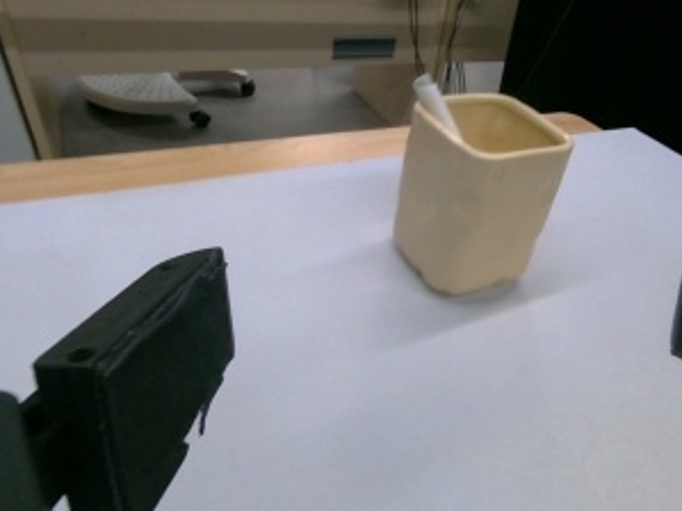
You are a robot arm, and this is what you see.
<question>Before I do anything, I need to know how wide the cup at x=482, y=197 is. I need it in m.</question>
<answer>0.09 meters</answer>
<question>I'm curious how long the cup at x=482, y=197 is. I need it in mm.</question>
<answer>137 millimeters</answer>
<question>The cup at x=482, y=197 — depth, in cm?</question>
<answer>28 centimeters</answer>
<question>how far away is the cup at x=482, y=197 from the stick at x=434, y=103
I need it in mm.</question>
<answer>69 millimeters</answer>
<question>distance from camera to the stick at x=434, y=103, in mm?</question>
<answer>302 millimeters</answer>
